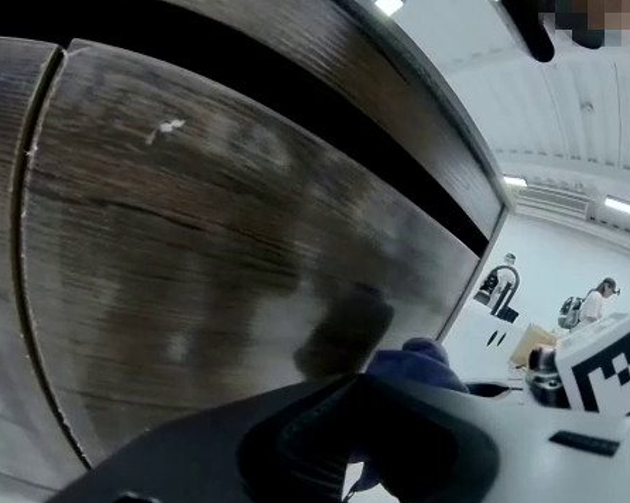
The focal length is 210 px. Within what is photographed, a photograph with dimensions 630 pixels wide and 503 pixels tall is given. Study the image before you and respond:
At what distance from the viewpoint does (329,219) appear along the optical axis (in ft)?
0.41

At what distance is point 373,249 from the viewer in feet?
0.47

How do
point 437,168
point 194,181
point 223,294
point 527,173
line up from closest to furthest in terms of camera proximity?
point 194,181
point 223,294
point 437,168
point 527,173

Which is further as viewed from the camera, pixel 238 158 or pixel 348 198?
pixel 348 198

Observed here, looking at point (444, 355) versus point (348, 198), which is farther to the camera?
point (444, 355)

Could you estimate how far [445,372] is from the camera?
0.407 feet

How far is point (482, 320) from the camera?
75.1cm

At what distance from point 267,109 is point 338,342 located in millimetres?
161

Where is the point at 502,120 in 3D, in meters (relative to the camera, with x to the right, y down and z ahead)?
(2.364, -1.826, 1.949)

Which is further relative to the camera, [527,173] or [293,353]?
[527,173]

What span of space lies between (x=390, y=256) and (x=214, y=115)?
13.8 cm

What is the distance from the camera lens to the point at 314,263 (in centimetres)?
13.0

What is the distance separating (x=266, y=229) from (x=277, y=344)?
0.08 m

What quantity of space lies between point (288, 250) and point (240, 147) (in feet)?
0.19

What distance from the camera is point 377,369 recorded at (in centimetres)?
14.1

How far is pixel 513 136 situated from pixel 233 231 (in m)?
3.74

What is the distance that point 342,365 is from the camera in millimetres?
171

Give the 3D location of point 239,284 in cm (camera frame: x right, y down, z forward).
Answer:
(-4.2, 1.8, 11.7)

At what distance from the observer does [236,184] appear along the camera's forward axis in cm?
10.1

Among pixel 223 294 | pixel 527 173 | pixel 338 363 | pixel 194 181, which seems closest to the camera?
pixel 194 181

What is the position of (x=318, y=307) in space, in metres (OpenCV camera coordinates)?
(0.002, 0.038, 0.142)

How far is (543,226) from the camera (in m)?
2.51

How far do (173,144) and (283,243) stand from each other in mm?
72
